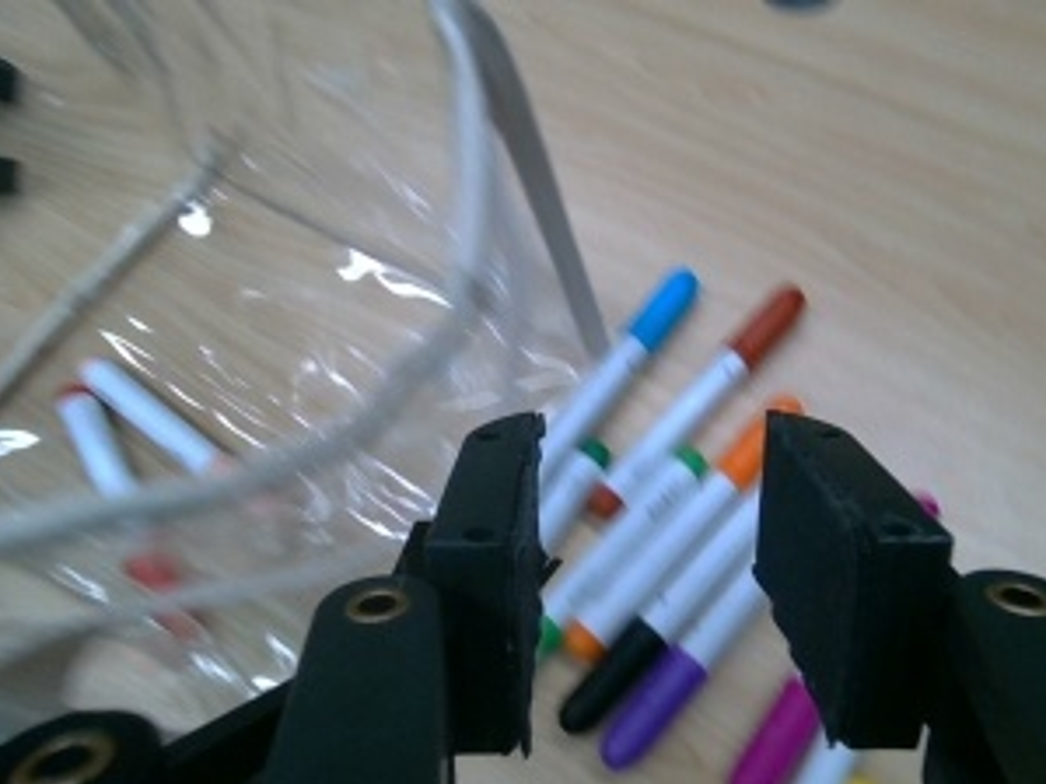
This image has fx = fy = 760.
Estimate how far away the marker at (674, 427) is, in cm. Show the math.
Actual span ≈ 13.1 cm
Endpoints: (597, 514), (796, 292)
Span in pixels = √((796 − 597)² + (514 − 292)²) = 298 px
Depth = focal length × actual span / span in pixels = 760 × 13.1 / 298 = 33.4 cm
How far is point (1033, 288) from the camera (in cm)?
34.6
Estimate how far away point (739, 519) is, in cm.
29.6
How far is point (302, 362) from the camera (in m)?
0.347
